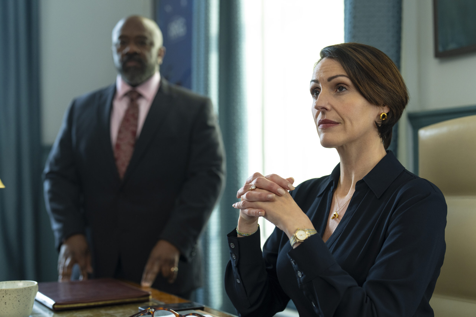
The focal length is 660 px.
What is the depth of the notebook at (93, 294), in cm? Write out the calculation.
Opposite edges: (35, 299), (149, 292)
Physical size ~ 32.8 cm
Size in the image = sqrt((149 - 35)**2 + (299 - 292)**2) = 114 px
Depth = focal length * physical size / size in the image = 660 * 32.8 / 114 = 189.9 cm
